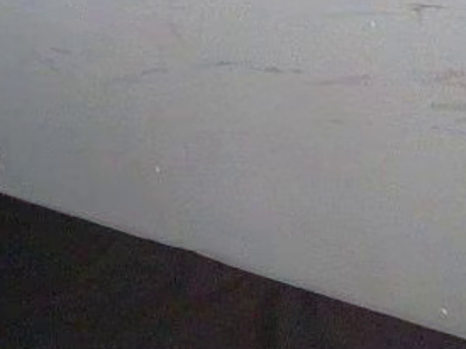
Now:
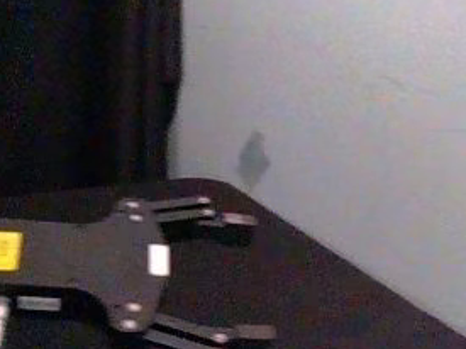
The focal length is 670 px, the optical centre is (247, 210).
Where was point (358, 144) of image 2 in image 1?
[55, 113]
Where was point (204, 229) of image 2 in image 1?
out of view
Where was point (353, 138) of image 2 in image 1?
[50, 109]
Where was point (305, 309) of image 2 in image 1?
[37, 264]
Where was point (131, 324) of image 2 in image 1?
out of view
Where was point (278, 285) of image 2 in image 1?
[14, 253]
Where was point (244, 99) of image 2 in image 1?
out of view
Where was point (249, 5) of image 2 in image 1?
out of view
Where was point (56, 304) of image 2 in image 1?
out of view
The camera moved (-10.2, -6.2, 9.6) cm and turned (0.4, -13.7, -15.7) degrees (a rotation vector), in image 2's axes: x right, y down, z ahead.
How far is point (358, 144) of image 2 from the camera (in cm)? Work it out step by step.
In image 1: (55, 113)
Lens distortion: small
Without the rotation = (55, 113) rotated by (-0.4, 13.7, 15.7) degrees = (250, 96)
Parallax in x = 250 − 358 = -108 px
Pixels from centre = 250 − 247 = 3 px
Depth = (focal length × move right − pixels from centre × move ahead) / parallax = (670 × (-10.2) − 3 × 9.6) / (-108) = (-6834 − 28.8) / (-108) = -6862.8 / (-108) = 63.5 cm
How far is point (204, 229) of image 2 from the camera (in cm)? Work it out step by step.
In image 1: out of view, so can't triangulate
Depth by eye ≈ 36.7 cm
